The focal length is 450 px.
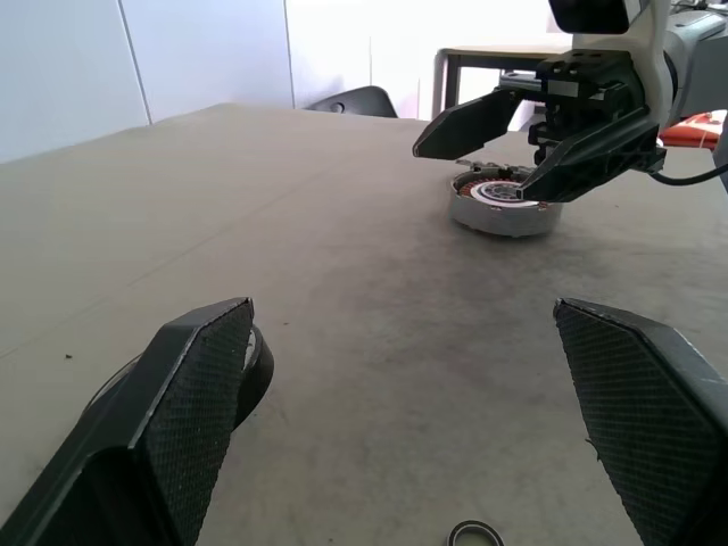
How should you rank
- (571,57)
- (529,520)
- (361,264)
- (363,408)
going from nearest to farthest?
1. (529,520)
2. (363,408)
3. (571,57)
4. (361,264)

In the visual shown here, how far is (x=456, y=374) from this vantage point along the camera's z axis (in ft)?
0.717

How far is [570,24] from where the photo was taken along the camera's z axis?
24.0 cm

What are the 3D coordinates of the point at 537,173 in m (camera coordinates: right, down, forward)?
(0.085, -0.050, 0.218)

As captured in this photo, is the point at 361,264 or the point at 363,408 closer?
the point at 363,408

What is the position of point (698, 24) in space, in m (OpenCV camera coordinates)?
(0.187, -0.141, 0.247)

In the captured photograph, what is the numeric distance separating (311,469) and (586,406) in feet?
0.392

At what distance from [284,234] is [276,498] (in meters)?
0.228

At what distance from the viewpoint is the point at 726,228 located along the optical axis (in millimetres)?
338

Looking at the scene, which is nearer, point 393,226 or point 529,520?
point 529,520

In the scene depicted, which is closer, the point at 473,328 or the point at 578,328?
the point at 578,328

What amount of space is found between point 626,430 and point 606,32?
0.239 meters

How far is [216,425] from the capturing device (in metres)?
0.081

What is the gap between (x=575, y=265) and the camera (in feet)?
0.983

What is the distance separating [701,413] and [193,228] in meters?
0.374

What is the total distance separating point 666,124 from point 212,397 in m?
0.266

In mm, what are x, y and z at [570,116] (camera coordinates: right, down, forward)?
(114, -88, 244)

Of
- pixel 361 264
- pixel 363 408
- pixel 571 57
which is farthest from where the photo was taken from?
pixel 361 264

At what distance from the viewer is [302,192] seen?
17.42 inches

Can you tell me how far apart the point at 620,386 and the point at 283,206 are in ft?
1.201

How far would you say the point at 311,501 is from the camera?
0.543ft

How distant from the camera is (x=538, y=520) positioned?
0.155m

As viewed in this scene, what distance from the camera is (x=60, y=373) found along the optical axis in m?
0.232
